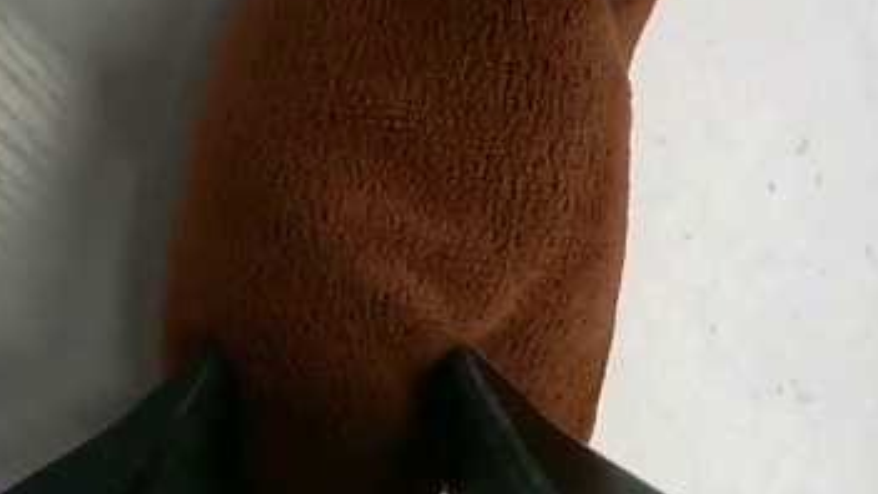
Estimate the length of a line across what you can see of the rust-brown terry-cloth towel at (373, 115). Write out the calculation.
Real size: about 6.5 cm
Opposite edges: (207, 94), (628, 149)
Size in pixels = sqrt((628 - 207)^2 + (149 - 94)^2) = 425 px
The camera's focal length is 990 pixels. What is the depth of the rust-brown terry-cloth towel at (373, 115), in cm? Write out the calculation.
Distance = focal length * real size / size in pixels = 990 * 6.5 / 425 = 15.1 cm
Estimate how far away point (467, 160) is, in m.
0.14
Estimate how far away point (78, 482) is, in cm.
9.2
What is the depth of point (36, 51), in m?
0.16
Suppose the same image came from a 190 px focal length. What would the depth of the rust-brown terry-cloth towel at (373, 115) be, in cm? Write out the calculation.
Distance = focal length * real size / size in pixels = 190 * 6.5 / 425 = 2.9 cm
